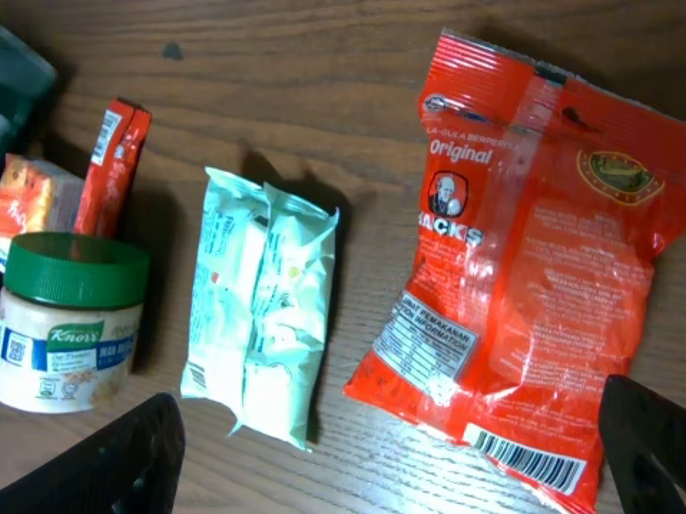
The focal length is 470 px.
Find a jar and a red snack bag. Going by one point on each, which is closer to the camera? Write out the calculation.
Jar: at (76, 277), depth ≈ 22.6 cm
Red snack bag: at (573, 178), depth ≈ 15.4 cm
Compare the depths: 15.4 < 22.6
Closer to the camera: red snack bag
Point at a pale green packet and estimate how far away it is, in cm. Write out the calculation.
Pixel: (267, 238)
Opposite edges: (245, 424), (273, 188)
Size in the image = √((273 - 245)² + (424 - 188)²) = 238 px
Physical size ≈ 11.7 cm
Depth = focal length · physical size / size in the image = 470 · 11.7 / 238 = 23.1 cm
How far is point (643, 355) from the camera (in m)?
0.178
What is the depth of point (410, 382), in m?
0.182
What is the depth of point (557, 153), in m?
0.160
